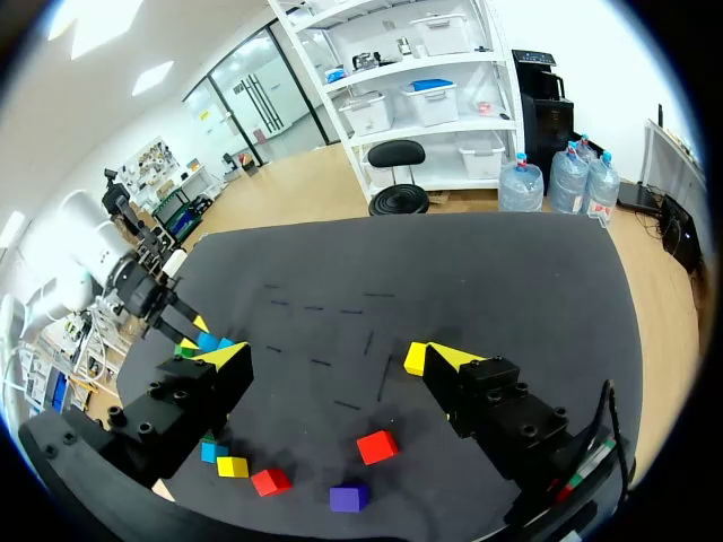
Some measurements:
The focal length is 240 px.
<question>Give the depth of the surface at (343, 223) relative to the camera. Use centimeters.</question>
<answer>49.8 cm from the camera.</answer>
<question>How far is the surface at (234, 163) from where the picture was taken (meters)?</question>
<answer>That's 4.170 m.</answer>
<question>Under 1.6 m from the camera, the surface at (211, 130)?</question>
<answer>No</answer>
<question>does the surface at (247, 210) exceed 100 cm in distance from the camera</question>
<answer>Yes</answer>
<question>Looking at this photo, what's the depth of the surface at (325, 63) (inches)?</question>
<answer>Somewhere near 91.1 in.</answer>
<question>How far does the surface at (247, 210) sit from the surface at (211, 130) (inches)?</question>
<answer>I get 101.2 in.</answer>
